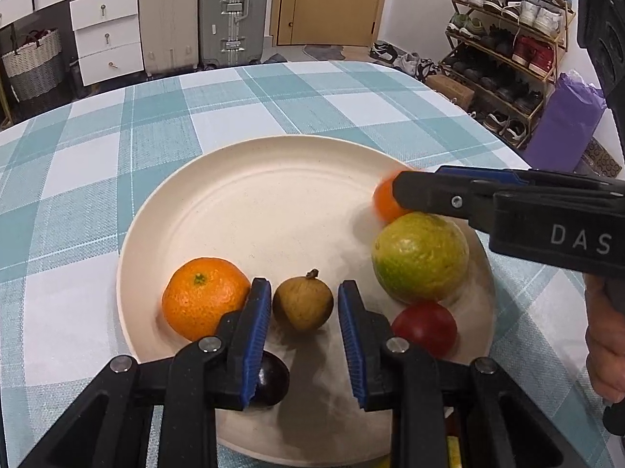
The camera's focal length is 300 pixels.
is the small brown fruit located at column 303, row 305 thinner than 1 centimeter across no
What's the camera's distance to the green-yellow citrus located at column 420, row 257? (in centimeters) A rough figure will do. 14 centimeters
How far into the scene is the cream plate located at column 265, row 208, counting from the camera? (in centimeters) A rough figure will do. 21 centimeters
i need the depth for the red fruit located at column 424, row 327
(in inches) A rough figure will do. 5 inches
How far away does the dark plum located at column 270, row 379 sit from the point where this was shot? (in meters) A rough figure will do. 0.11 meters
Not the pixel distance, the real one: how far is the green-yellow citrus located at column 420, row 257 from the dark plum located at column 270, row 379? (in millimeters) 91 millimeters
